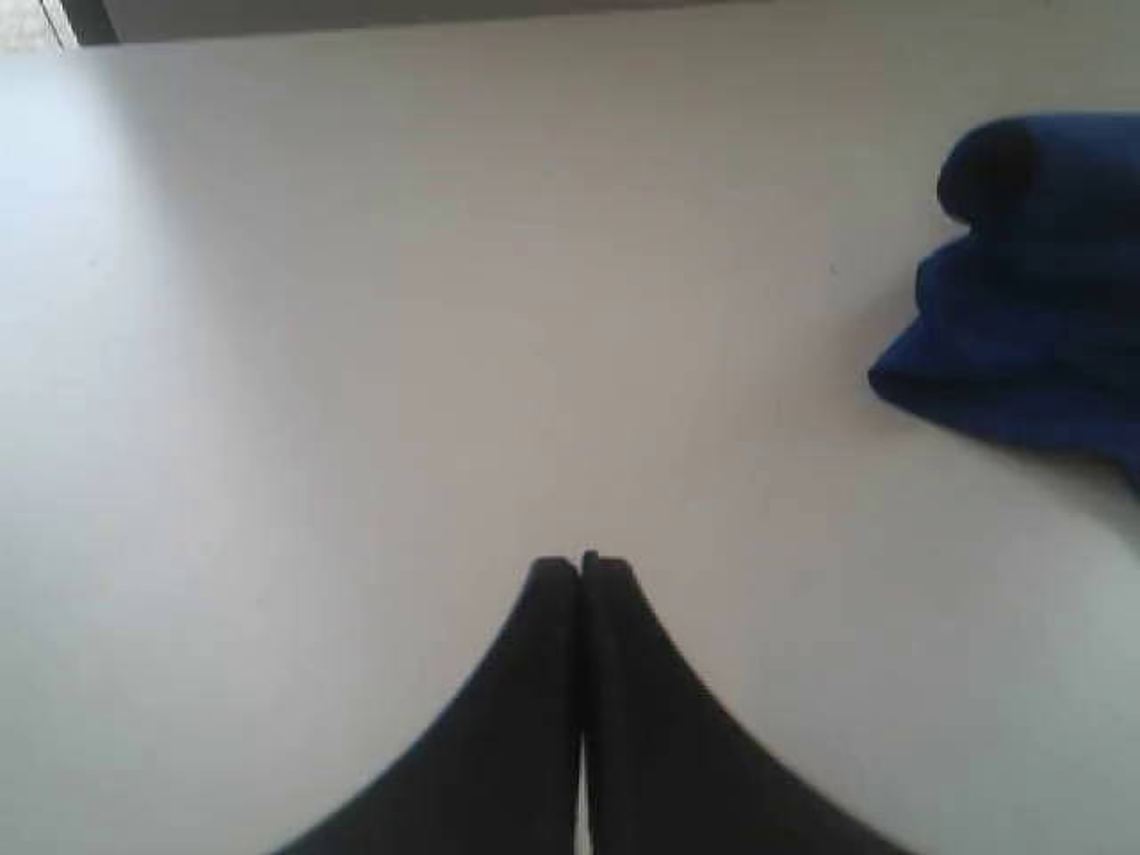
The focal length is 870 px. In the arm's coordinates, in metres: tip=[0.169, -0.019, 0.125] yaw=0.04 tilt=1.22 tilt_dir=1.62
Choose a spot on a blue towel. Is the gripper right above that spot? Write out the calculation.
Blue towel: at (1034, 284)
Going straight down, the gripper lands: below the image
Gap right in the image: about 0.169 m
Gap up in the image: about 0.203 m
Image right, in the arm's axes = (cos(yaw), sin(yaw)) = (cos(0.04), sin(0.04)) = (0.999, 0.040)
Image up, in the arm's axes = (-sin(yaw), cos(yaw)) = (-0.040, 0.999)
Move = gap right * image right + gap up * image up = 0.169 * (0.999, 0.040) + 0.203 * (-0.040, 0.999) = (0.161, 0.210) m
New position = tip + move = (0.169, -0.019) + (0.161, 0.210) = (0.330, 0.191) m
Distance to move = sqrt(0.161^2 + 0.210^2) = 0.265 m
Lined up (within 0.02 m)? 0.265 >= 0.02, so no
